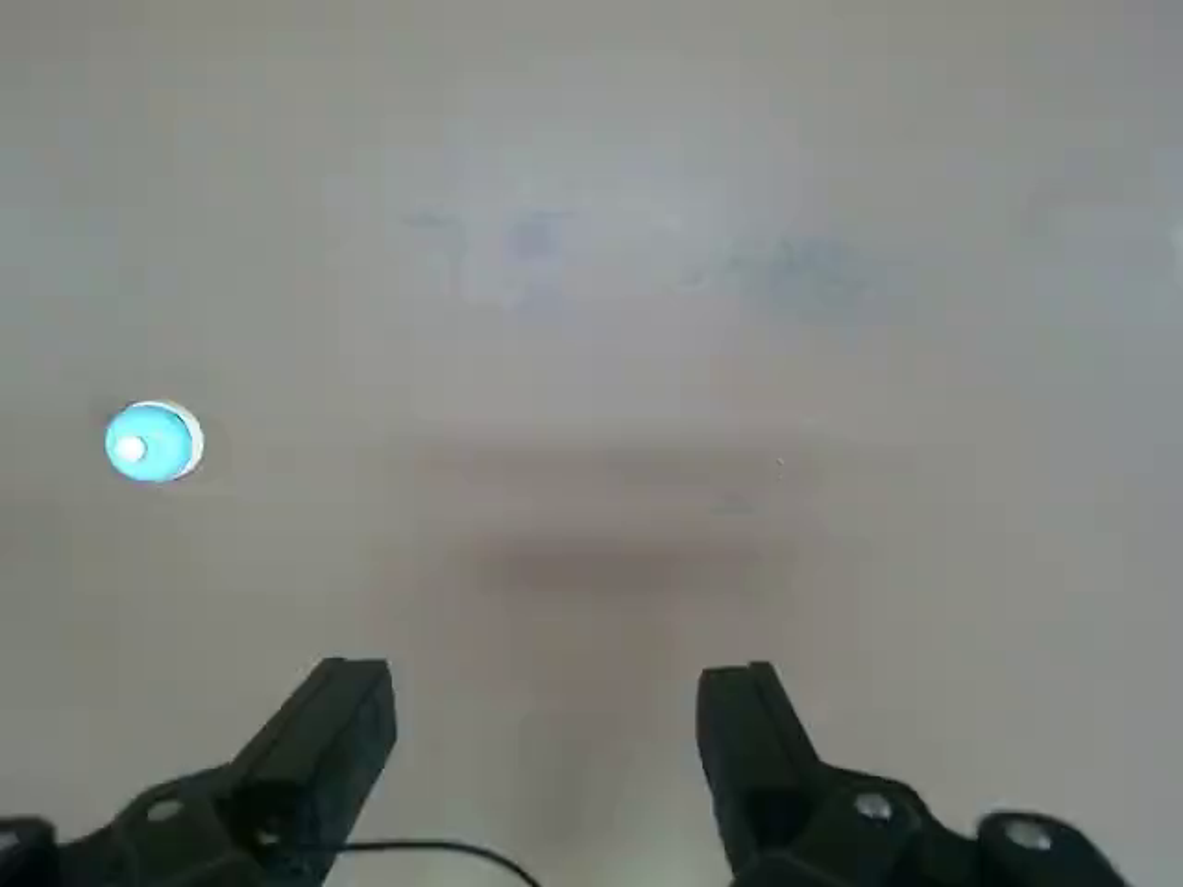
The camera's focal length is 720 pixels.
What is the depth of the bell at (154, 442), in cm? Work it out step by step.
Real size ~ 6.1 cm
Opposite edges: (154, 401), (154, 481)
Apparent size = 481 - 401 = 80 px
Depth = focal length * real size / apparent size = 720 * 6.1 / 80 = 54.9 cm
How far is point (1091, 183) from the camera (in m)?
0.544
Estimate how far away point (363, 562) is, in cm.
58.6
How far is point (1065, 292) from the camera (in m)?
0.559
